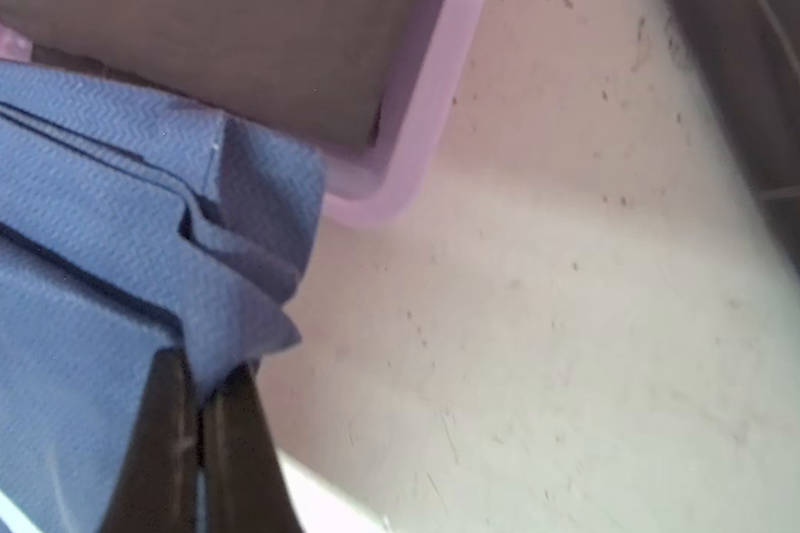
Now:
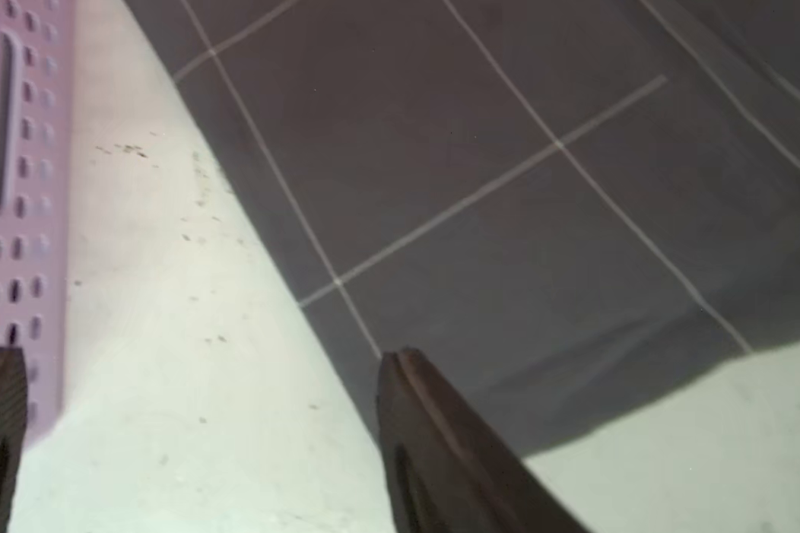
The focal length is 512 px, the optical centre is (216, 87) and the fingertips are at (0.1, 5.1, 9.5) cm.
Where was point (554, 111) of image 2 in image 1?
out of view
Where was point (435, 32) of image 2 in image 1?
out of view
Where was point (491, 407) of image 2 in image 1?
out of view
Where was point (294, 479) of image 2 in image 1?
[683, 359]
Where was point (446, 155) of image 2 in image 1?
out of view
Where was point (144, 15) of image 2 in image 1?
out of view
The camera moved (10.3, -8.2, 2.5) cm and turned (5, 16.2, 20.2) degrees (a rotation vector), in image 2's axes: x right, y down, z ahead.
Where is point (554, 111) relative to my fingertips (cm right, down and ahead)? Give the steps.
Match in image 1: out of view, so can't triangulate
Estimated depth: about 17.9 cm
Right of the camera = (x - centre x) * depth / focal length = (554 - 216) * 17.9 / 512 = 11.8 cm
Down from the camera = (y - centre y) * depth / focal length = (111 - 87) * 17.9 / 512 = 0.8 cm
Offset = (right, down, depth) - fingertips = (11.8, 0.8, 17.9) - (0.1, 5.1, 9.5) = (11.7, -4.3, 8.4) cm
Between the fingers? no
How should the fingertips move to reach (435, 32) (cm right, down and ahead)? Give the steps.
Match in image 1: out of view, so can't triangulate
Estimated depth: about 19.8 cm
Right of the camera = (x - centre x) * depth / focal length = (435 - 216) * 19.8 / 512 = 8.5 cm
Down from the camera = (y - centre y) * depth / focal length = (32 - 87) * 19.8 / 512 = -2.1 cm
Offset = (right, down, depth) - fingertips = (8.5, -2.1, 19.8) - (0.1, 5.1, 9.5) = (8.4, -7.2, 10.3) cm
Between the fingers? no
